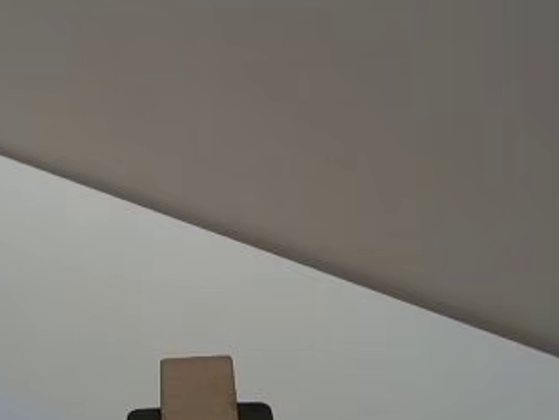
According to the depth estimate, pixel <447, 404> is 385 millimetres from the camera.
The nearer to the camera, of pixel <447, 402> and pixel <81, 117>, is pixel <447, 402>.
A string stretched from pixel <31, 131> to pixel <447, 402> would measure 353 millimetres.
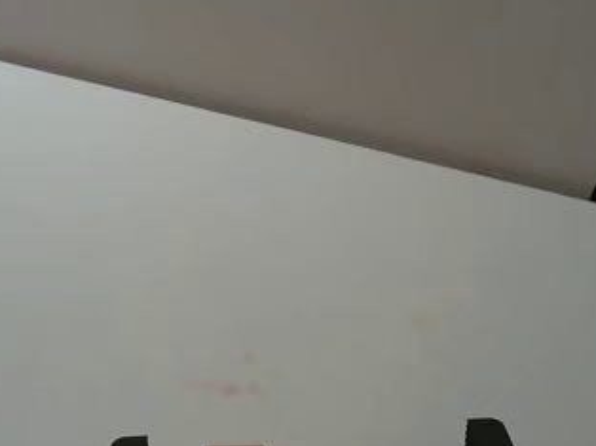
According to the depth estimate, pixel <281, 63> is 421 millimetres from the camera.
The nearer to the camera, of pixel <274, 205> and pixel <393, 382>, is pixel <393, 382>.
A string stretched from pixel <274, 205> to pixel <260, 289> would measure 58 millimetres.
